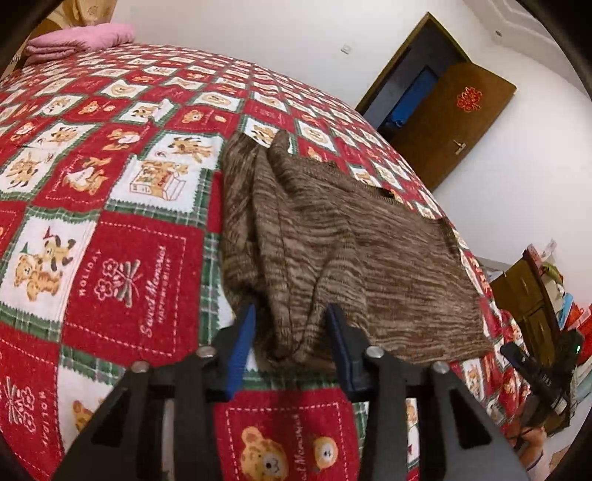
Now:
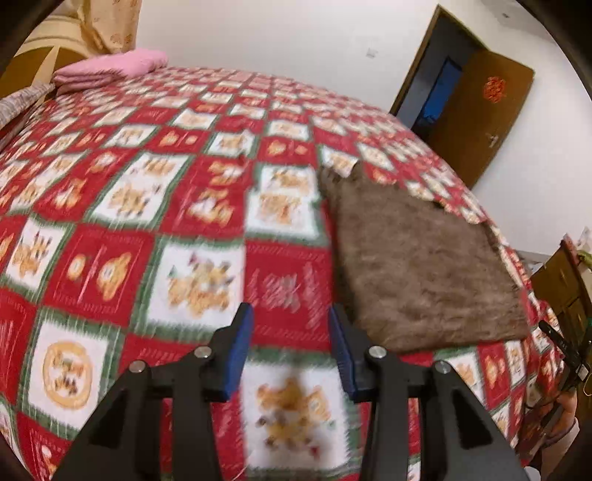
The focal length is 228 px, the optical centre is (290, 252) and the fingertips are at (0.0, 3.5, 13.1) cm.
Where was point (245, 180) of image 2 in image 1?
[135, 146]
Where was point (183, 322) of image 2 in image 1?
[19, 306]
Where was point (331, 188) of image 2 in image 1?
[232, 156]
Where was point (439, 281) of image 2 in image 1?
[374, 283]
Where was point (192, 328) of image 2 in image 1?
[23, 315]
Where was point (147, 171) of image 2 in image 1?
[51, 140]
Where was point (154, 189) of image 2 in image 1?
[47, 158]
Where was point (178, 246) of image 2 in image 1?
[39, 220]
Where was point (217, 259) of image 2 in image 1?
[67, 235]
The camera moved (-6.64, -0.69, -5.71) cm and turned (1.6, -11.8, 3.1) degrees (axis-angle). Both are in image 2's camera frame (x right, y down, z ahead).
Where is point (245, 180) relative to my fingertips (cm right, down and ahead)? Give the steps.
In image 1: (135, 146)
Lens distortion: too large to triangulate
Depth: about 25.7 cm
Right of the camera: about -5.4 cm
Down from the camera: about -8.5 cm
From the fingertips = (right, down, depth) - fingertips = (-5.4, -8.5, 25.7) - (0.0, 3.5, 13.1) = (-5.4, -12.0, 12.6) cm
If I closed now, would that point be between the fingertips? no
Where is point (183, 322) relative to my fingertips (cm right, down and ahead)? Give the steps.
In image 1: (19, 306)
Lens distortion: too large to triangulate
Depth: about 13.9 cm
Right of the camera: about -7.4 cm
Down from the camera: about 4.8 cm
From the fingertips = (right, down, depth) - fingertips = (-7.4, 4.8, 13.9) - (0.0, 3.5, 13.1) = (-7.4, 1.3, 0.8) cm
If I closed now, would that point be between the fingertips? no
